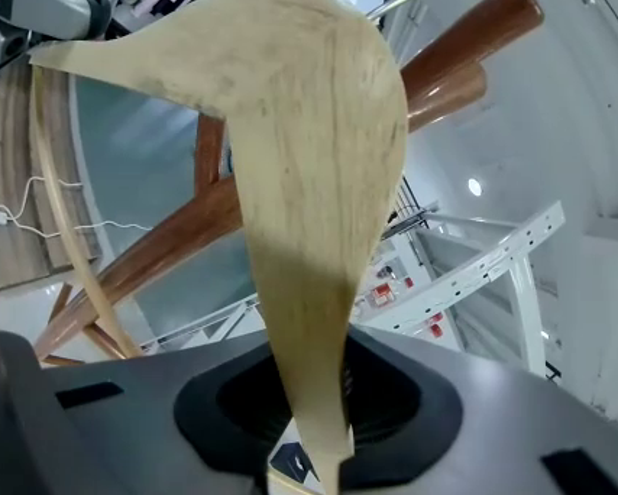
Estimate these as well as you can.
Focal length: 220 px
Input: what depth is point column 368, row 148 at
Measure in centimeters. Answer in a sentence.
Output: Point column 368, row 148 appears at a camera distance of 5.6 cm.
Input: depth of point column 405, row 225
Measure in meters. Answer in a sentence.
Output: Along the camera's viewing axis, point column 405, row 225 is 0.858 m out.
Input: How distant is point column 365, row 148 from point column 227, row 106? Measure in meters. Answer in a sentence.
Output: The 3D distance between point column 227, row 106 and point column 365, row 148 comes to 0.041 m.
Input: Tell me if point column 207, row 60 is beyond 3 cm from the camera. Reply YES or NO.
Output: YES
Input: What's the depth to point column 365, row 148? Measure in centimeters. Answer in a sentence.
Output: The distance between the lens and point column 365, row 148 is 5.6 cm.
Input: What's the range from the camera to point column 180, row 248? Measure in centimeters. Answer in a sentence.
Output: From the viewpoint of this photo, point column 180, row 248 is 13.2 cm away.
